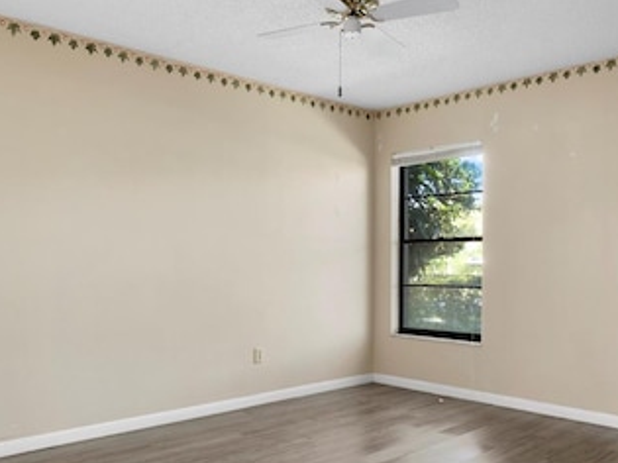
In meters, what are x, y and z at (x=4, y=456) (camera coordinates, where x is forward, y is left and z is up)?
(3.63, 1.75, -1.30)

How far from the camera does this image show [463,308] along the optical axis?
527cm

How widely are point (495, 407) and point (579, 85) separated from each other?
246cm

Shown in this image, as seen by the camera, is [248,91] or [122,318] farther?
[248,91]

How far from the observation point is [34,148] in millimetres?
3890

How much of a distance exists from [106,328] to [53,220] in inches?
29.9

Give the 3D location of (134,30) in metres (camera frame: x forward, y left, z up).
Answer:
(3.96, 1.05, 1.21)

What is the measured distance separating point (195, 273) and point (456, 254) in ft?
7.27

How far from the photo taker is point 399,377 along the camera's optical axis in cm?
561

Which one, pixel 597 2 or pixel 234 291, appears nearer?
pixel 597 2

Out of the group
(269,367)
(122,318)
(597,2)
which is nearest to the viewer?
(597,2)

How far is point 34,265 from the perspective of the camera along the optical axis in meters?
3.84

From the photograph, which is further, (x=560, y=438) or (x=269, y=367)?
(x=269, y=367)

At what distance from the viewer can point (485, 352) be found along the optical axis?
4.95 m

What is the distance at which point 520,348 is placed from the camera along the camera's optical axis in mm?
4711

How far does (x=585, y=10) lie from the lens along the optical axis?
3.49m

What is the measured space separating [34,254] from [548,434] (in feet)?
11.2

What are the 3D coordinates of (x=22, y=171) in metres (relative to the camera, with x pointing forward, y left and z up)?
(3.83, 1.69, 0.34)

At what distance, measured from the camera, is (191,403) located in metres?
4.52

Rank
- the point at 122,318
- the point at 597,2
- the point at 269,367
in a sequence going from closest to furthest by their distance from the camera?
the point at 597,2 → the point at 122,318 → the point at 269,367

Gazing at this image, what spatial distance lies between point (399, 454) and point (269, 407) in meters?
1.47

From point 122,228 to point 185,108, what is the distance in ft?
3.30

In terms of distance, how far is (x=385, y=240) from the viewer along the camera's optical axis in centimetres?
581
